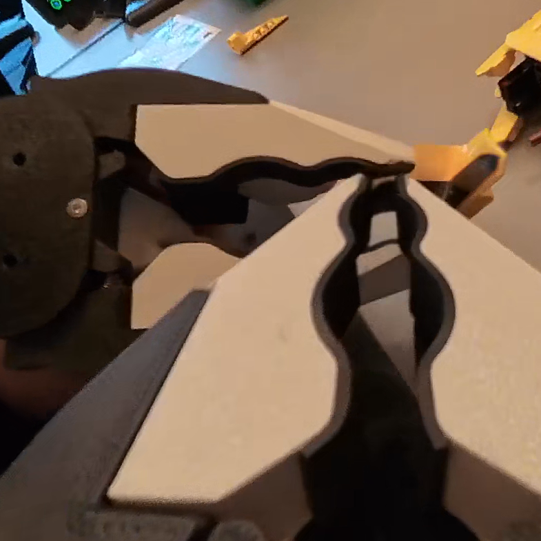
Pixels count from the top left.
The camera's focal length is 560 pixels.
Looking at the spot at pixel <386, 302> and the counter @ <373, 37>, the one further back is the counter @ <373, 37>.
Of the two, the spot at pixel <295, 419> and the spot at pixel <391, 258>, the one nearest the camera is the spot at pixel <295, 419>.
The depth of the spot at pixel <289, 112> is 0.18 m.
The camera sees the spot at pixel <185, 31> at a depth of 0.59 m.
